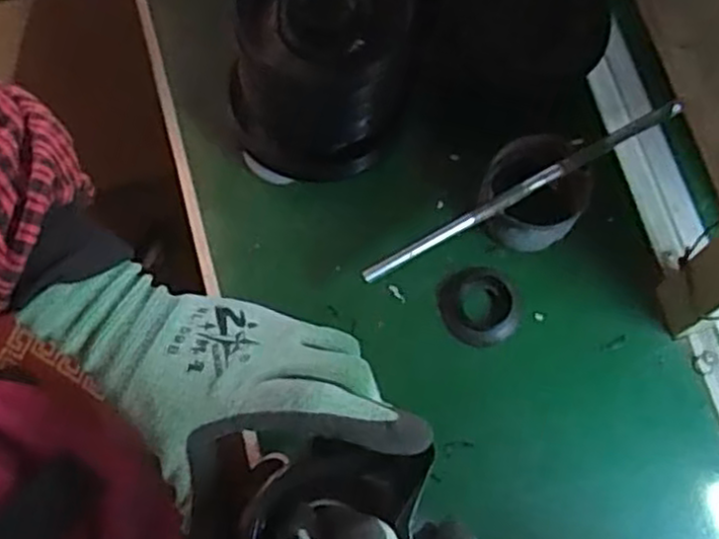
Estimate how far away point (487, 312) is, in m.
0.55
